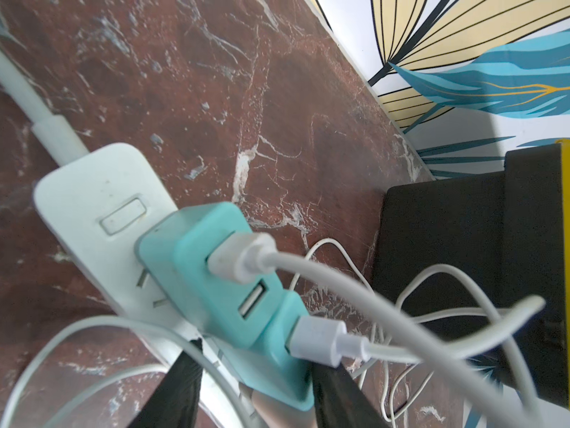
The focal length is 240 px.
[request] Determine if the end effector, advanced 10 mm along its pointing direction, would still be short of the white power strip @ (102,199). Answer in JSON.
[reply] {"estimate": true}
[request] In the wrist view, how should the gripper be shifted to sit in line with the white power strip @ (102,199) (millimeters)? A rough figure will do. Answer in JSON. Use signs: + is right and down.
[reply] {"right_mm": -58, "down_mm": -51}
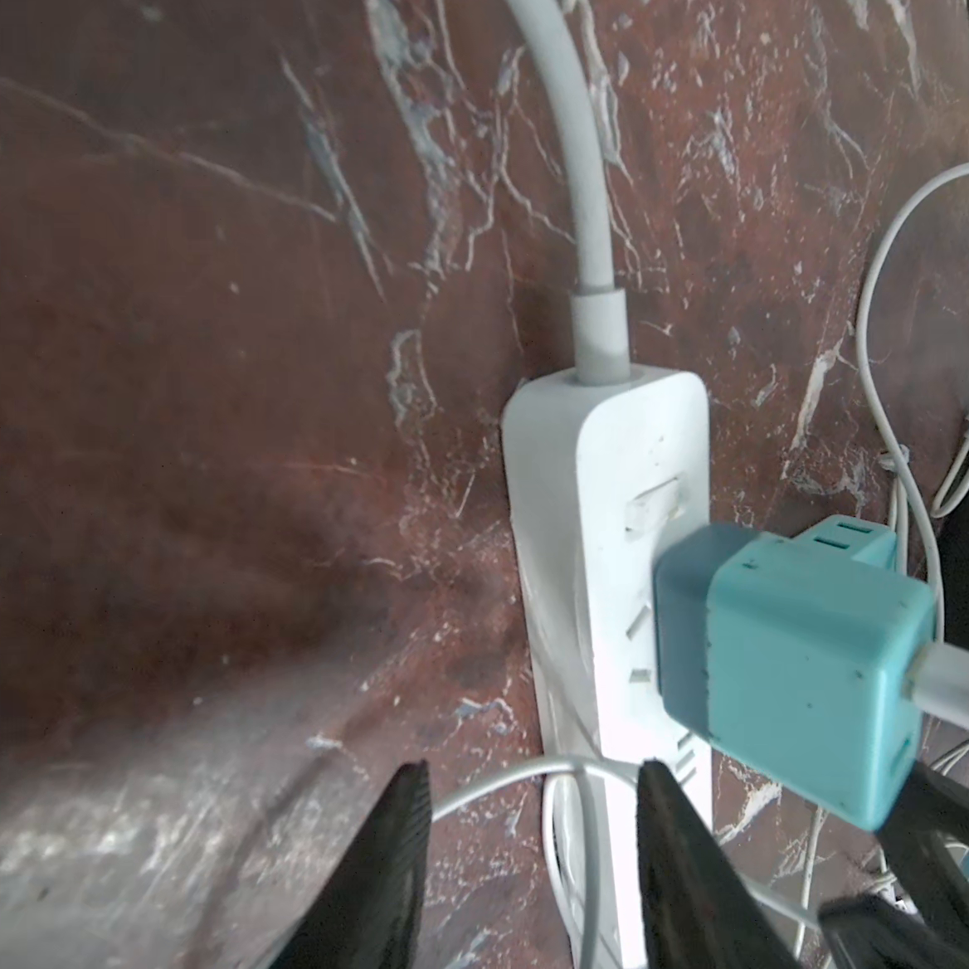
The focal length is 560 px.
[request] Determine if the end effector, advanced 80 mm along its pointing direction, would still be short of the white plastic power strip. Answer in JSON.
[reply] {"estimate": false}
[request] In the wrist view, how should the gripper be shifted to sit in line with the teal charger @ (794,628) (millimeters)? A rough figure will do. Answer in JSON. Use signs: + is right and down.
[reply] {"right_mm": 47, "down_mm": -20}
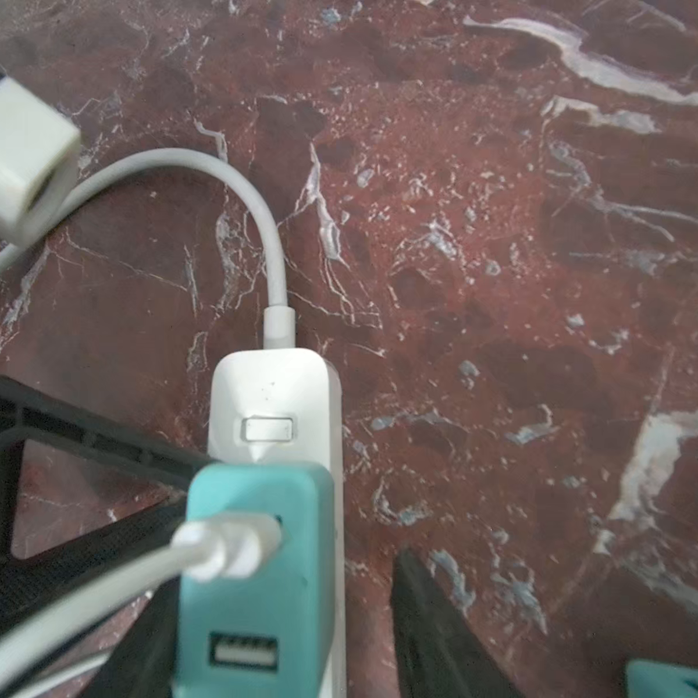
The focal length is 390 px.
[request] Determine if the end effector, advanced 76 mm along its pointing direction, would still be short of the power strip @ (274,388). Answer in JSON.
[reply] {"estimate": false}
[request] In the wrist view, how should the gripper be shifted to sit in line with the power strip @ (274,388) (millimeters)? A rough figure will do. Answer in JSON. Count right and down as positive.
[reply] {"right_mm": -7, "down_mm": -19}
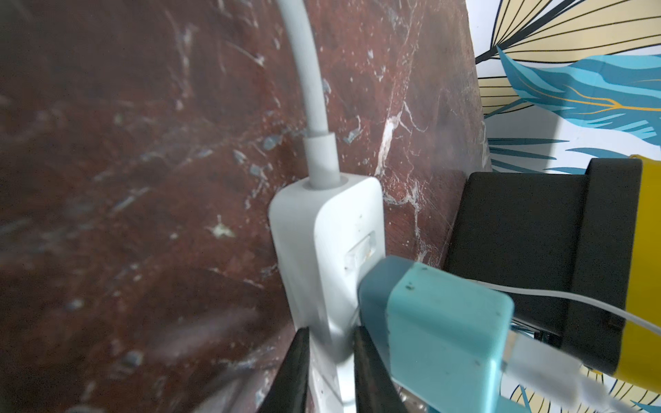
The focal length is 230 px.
[request] In the wrist view, how should the gripper be shifted to sit in line with the white power strip (millimeters)? A rough figure will do. Answer in JSON. Positive means right and down.
[reply] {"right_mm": -1, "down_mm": -49}
